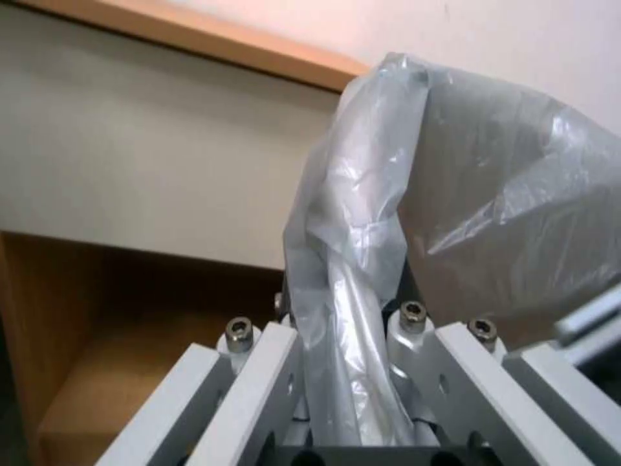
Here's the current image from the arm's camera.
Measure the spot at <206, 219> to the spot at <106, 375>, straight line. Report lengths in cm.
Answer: 28.8
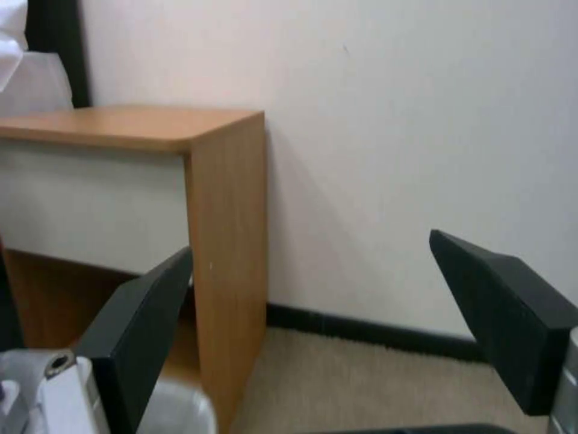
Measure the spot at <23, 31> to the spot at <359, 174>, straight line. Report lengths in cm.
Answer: 74.4
